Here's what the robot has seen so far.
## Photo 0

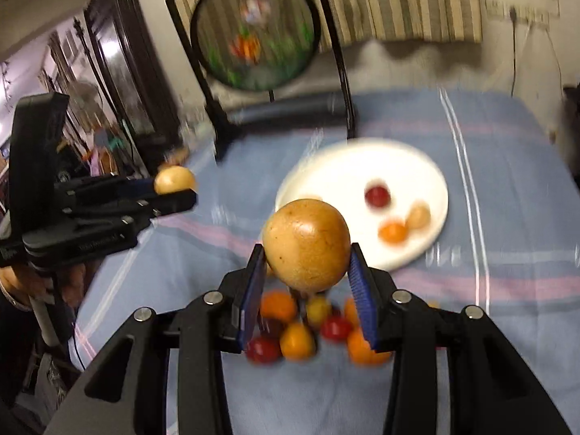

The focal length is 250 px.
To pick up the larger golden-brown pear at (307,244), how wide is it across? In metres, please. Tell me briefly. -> I'd put it at 0.040 meters.
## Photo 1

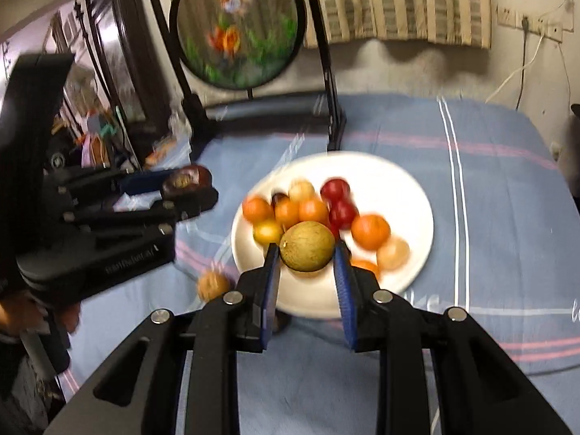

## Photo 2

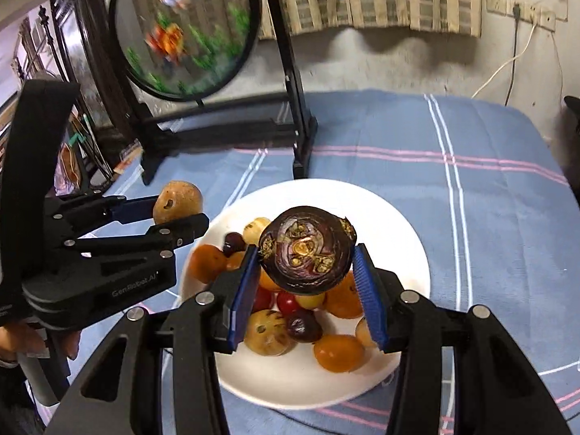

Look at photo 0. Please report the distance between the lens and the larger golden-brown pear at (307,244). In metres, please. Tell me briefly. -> That's 0.103 meters.
